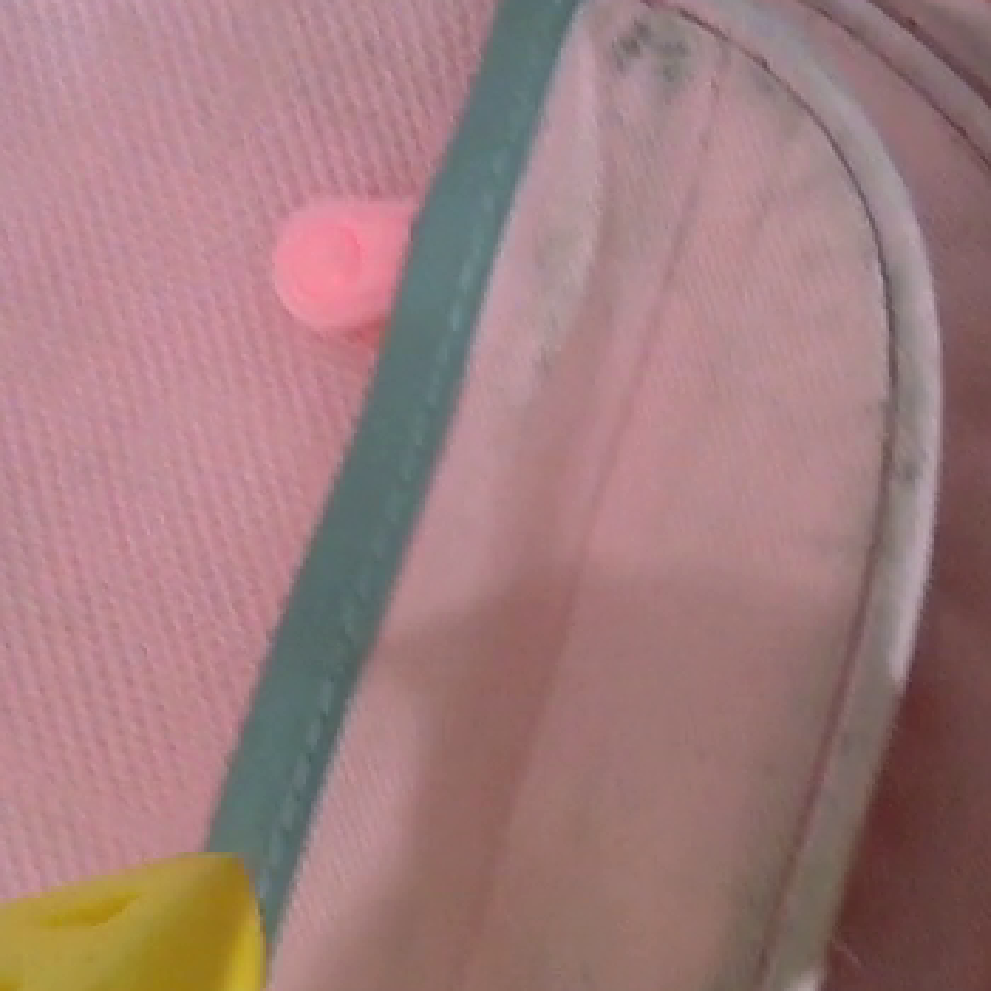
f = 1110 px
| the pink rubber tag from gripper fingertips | 3.0 inches |
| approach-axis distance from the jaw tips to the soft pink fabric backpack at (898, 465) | 0.8 inches |
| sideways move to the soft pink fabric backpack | right 0.8 inches |
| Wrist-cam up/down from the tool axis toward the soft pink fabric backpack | up |
